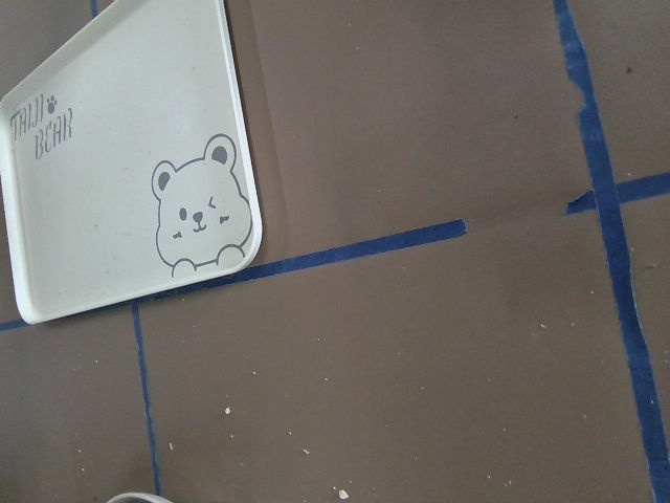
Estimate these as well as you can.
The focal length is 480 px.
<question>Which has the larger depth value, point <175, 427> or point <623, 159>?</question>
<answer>point <175, 427></answer>
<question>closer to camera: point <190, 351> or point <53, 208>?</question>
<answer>point <190, 351></answer>
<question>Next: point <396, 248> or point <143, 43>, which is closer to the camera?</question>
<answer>point <396, 248></answer>
